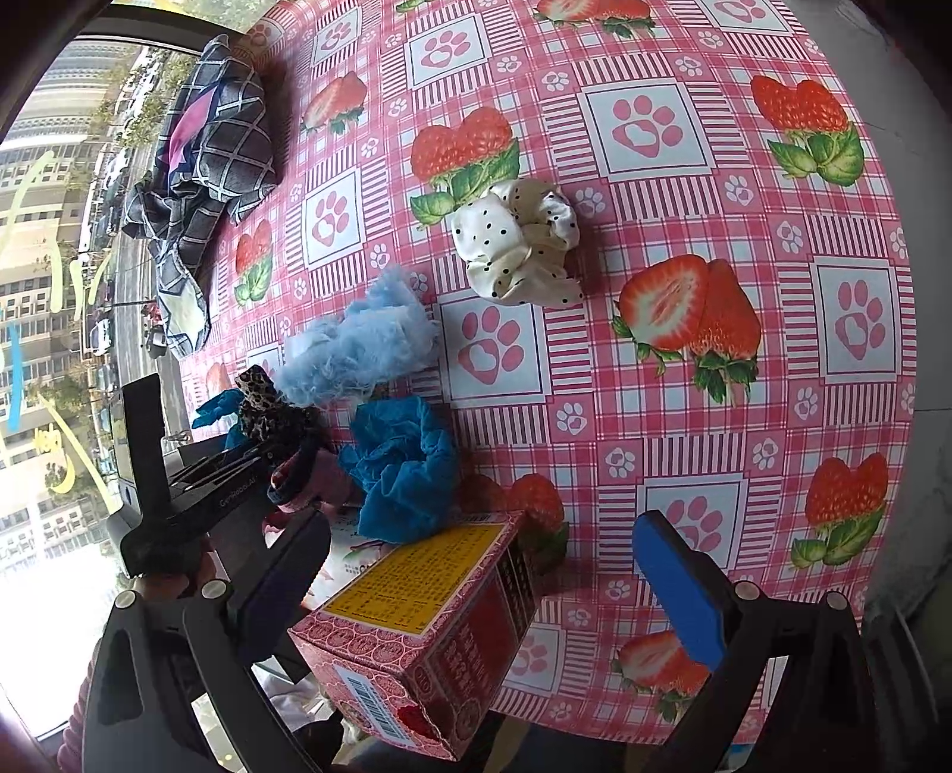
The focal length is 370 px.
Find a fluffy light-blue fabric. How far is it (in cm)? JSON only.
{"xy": [385, 336], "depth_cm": 20.7}
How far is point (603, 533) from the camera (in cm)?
22.3
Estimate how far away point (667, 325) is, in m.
0.183
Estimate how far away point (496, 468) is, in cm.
24.4
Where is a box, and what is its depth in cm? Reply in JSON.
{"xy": [415, 648], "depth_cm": 12.3}
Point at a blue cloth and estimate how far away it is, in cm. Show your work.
Position in the image: (401, 457)
Edge pixels: (382, 400), (420, 539)
Size in pixels = sqrt((420 - 382)^2 + (539 - 400)^2) = 144 px
Actual size: about 9.7 cm
Distance = focal length * actual size / size in pixels = 370 * 9.7 / 144 = 24.9 cm
